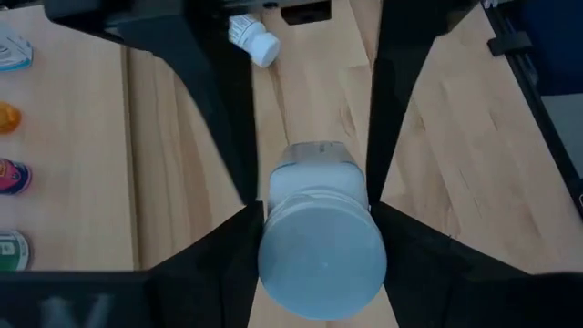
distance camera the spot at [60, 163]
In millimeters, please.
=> 336 mm
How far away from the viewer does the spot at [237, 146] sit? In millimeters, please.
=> 113 mm
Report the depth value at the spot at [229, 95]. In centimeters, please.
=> 11.4 cm
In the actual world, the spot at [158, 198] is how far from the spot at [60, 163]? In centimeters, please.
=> 11.2 cm
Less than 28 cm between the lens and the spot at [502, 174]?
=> No
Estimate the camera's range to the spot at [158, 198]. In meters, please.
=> 0.369 m
